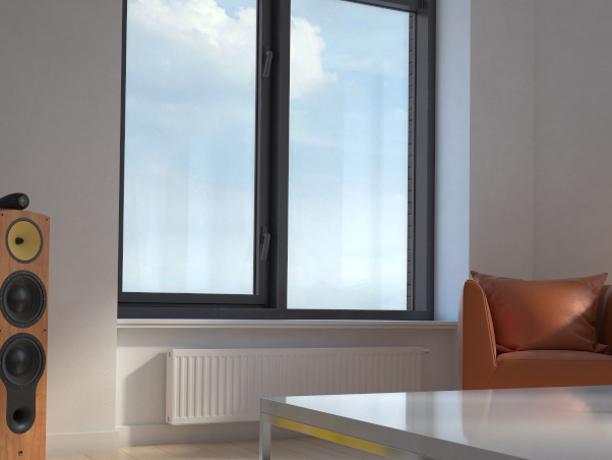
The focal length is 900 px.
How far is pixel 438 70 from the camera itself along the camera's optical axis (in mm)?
5348

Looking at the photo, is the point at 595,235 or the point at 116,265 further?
the point at 595,235

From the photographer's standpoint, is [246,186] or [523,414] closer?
[523,414]

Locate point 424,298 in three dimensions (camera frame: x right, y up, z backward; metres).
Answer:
(0.69, -0.40, -5.25)

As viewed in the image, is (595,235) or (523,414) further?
(595,235)

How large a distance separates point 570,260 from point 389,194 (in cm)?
110

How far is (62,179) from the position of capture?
13.3 feet

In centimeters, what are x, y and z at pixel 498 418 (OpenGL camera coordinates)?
(36, -36, -168)

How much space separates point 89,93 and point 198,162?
847 millimetres

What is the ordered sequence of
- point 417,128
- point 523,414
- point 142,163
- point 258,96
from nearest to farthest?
point 523,414
point 142,163
point 258,96
point 417,128

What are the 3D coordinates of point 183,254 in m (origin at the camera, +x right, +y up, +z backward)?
(-0.64, -0.13, -4.74)

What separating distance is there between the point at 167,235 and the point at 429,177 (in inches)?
62.9

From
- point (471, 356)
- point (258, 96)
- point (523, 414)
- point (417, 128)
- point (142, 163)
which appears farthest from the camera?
point (417, 128)

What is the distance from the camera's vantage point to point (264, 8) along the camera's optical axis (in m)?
5.01

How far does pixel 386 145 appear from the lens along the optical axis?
5.34 m

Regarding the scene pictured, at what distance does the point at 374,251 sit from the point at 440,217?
432mm

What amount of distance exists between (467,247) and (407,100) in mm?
1014

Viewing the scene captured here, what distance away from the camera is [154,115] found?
4739mm

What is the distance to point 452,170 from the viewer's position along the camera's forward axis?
5.16 meters

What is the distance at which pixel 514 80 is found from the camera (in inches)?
205

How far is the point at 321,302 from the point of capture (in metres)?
5.07

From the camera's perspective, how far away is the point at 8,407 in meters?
3.33

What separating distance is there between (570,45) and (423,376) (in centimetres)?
206
